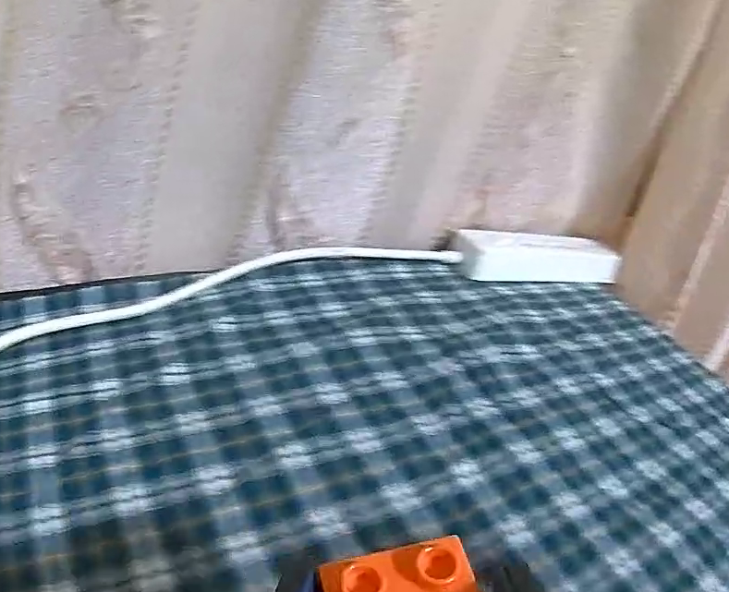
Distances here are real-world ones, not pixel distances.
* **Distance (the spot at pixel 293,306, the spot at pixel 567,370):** 7.4in.
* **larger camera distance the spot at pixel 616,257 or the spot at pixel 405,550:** The spot at pixel 616,257.
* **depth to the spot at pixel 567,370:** 14.2in.
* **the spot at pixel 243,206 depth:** 14.7in.
